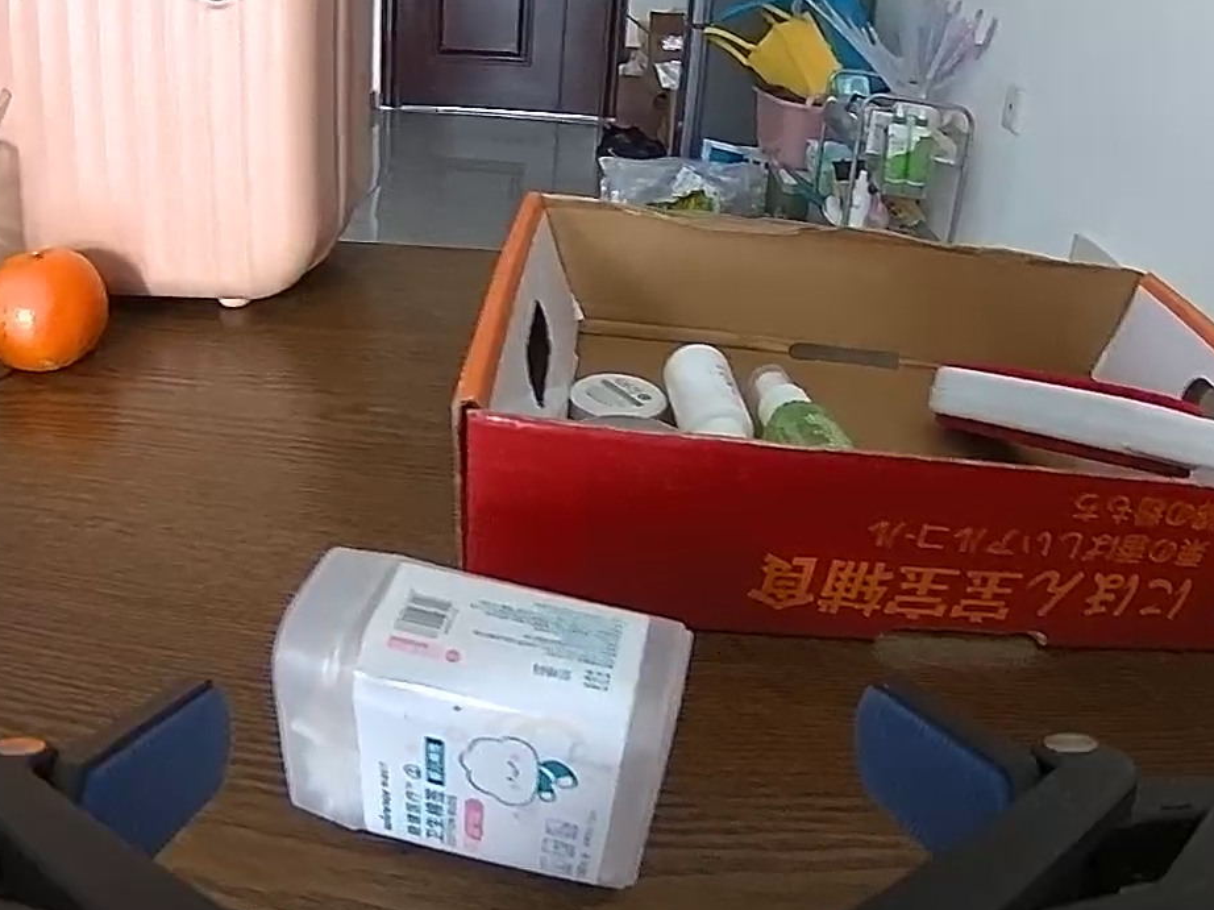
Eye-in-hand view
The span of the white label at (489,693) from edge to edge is 0.05 metres.
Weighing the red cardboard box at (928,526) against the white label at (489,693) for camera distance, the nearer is the white label.
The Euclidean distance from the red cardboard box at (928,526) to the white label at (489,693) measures 0.15 metres.
